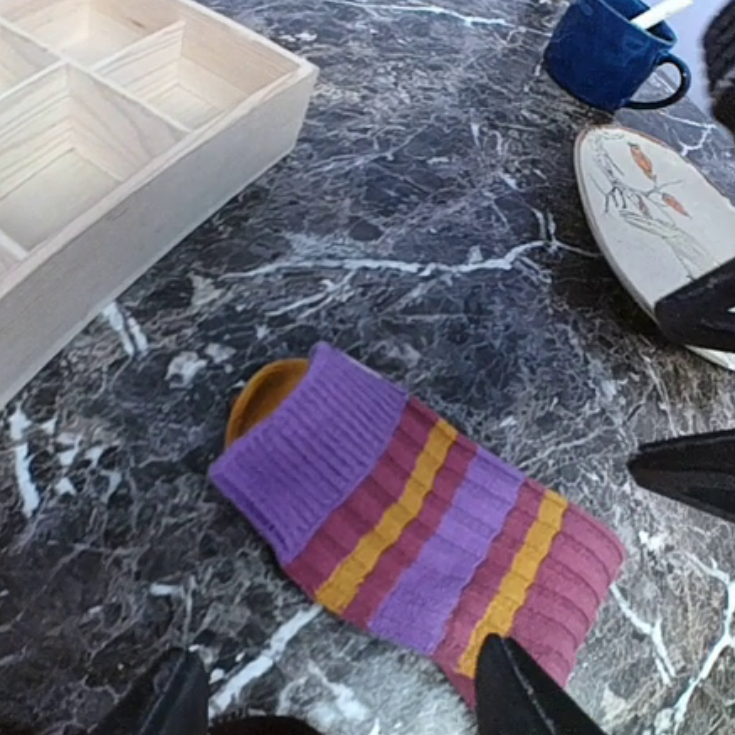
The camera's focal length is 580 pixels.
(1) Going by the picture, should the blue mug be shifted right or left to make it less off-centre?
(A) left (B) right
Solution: (A)
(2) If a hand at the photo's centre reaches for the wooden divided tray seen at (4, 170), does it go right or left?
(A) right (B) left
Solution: (B)
